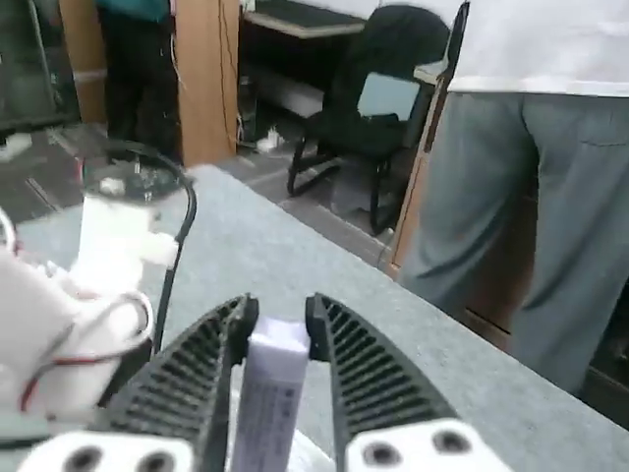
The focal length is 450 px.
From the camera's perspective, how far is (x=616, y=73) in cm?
53.0

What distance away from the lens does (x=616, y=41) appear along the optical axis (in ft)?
1.700

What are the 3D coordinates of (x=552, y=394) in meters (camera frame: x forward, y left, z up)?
(0.474, -0.257, -0.172)

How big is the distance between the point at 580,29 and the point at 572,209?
0.240 meters

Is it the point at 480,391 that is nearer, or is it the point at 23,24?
the point at 480,391

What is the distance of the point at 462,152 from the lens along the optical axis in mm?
714

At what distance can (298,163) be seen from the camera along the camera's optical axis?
74.50 inches

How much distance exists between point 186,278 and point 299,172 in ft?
4.644

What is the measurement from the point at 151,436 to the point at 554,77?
2.128ft

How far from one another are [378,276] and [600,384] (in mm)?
985

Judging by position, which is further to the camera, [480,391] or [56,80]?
[56,80]

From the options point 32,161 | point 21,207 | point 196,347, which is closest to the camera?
point 196,347

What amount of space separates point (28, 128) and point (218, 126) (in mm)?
955

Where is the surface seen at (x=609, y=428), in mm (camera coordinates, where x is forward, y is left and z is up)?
(449, -303, -198)

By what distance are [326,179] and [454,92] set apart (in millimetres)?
1343

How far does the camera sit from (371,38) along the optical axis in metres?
1.614

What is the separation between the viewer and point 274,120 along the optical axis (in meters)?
2.462

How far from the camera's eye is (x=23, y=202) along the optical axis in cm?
167.3

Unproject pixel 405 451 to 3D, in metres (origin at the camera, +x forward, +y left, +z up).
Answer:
(0.073, -0.016, -0.036)

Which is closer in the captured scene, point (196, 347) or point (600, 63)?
point (196, 347)

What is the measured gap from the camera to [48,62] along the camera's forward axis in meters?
2.060

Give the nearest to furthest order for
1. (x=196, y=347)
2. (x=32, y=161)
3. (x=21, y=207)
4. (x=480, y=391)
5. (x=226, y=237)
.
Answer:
(x=196, y=347) < (x=480, y=391) < (x=226, y=237) < (x=21, y=207) < (x=32, y=161)

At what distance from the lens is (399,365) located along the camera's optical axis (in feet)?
0.317
